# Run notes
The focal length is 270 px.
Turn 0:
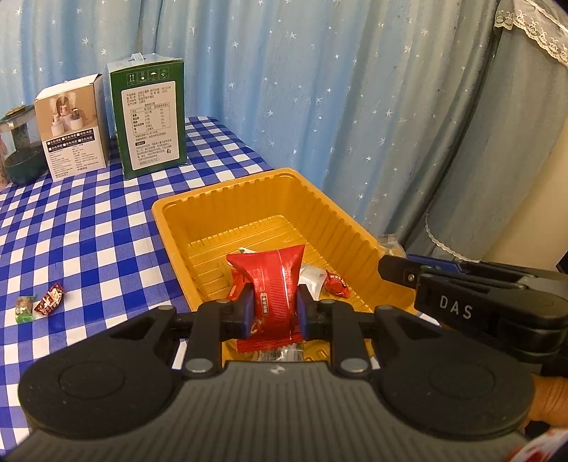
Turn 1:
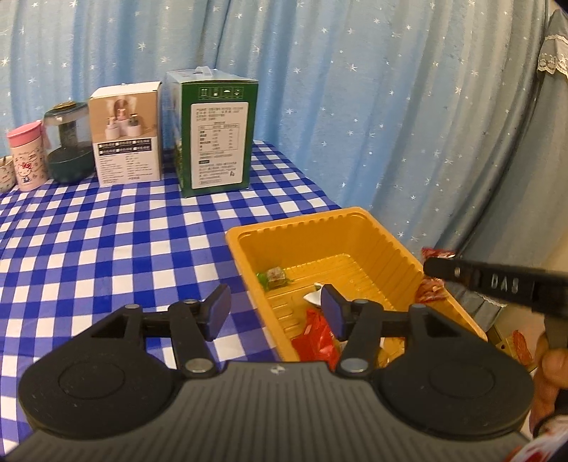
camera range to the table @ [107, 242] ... 0.336 metres
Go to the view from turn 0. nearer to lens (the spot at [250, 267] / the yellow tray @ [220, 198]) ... the spot at [250, 267]
